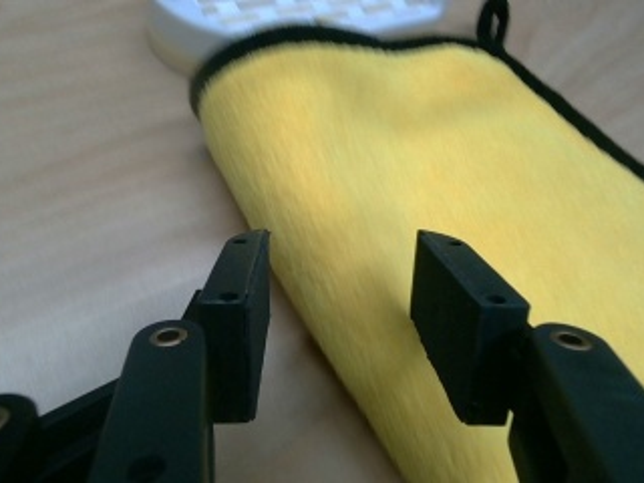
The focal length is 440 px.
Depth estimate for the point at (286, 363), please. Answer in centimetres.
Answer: about 12.6 cm
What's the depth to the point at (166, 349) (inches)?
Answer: about 2.5 in
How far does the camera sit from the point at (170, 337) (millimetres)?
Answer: about 68 mm
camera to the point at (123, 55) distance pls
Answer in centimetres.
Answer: about 18.1 cm
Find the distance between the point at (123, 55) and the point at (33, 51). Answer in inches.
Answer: about 1.4 in
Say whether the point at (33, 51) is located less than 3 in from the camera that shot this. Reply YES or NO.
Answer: NO
